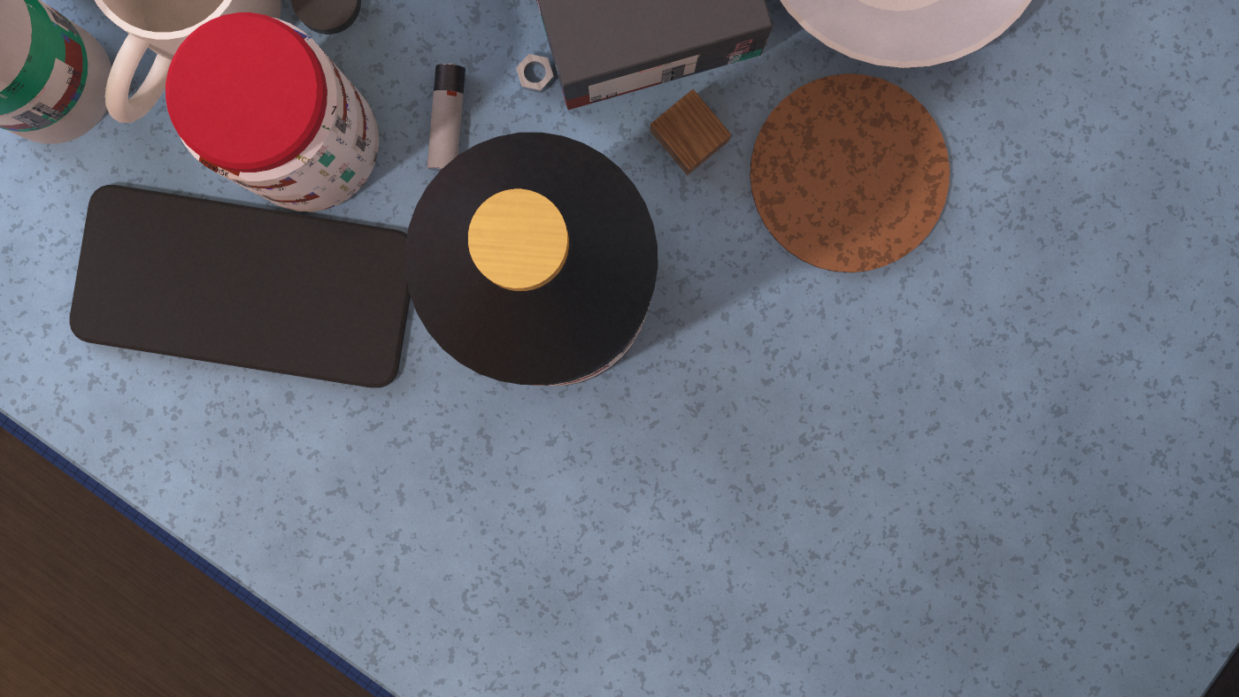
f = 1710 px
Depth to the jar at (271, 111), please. 68.2 cm.
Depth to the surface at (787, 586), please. 82.4 cm.
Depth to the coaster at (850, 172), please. 82.4 cm.
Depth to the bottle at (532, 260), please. 51.6 cm.
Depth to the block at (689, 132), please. 80.6 cm.
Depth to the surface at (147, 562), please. 149.2 cm.
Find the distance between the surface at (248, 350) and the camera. 81.8 cm.
